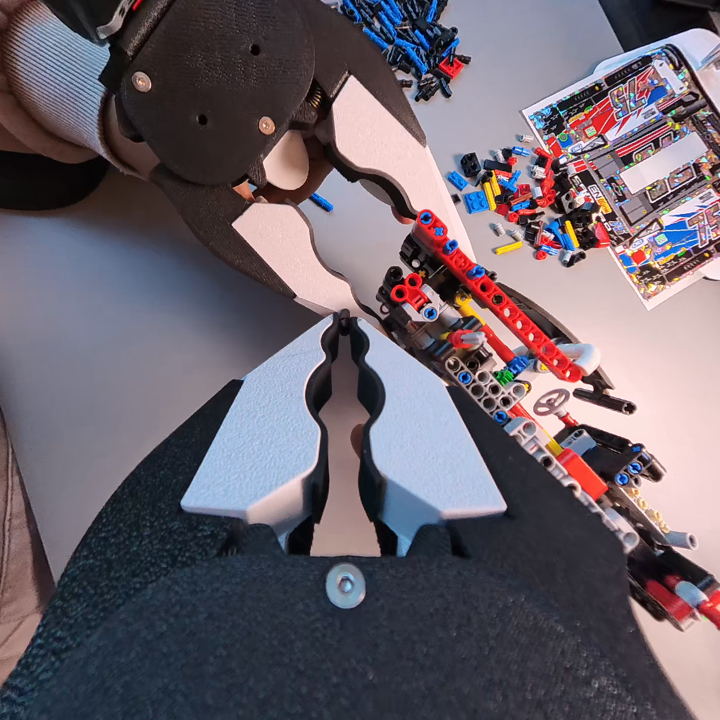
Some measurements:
Give the depth of the grey steering wheel located at <551, 401> relative to the camera. In centimeters, please. Format: JSON -> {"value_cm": 20.0}
Of the surface at <259, 714> and the surface at <74, 61>, which has the smaller depth? Format: JSON -> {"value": "surface at <259, 714>"}
Need depth of the surface at <65, 197> from the camera. In centimeters, please. Format: JSON -> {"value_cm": 22.1}
please estimate depth for the surface at <441, 696>
In centimeters, please. Format: JSON -> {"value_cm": 4.2}
I'm trying to figure out if the surface at <483, 450> or the surface at <34, 237> is closer to the camera. Which? Format: JSON -> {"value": "surface at <483, 450>"}
Check whether the distance from the camera to the surface at <645, 108> exceeds 71cm. Format: JSON -> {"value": false}
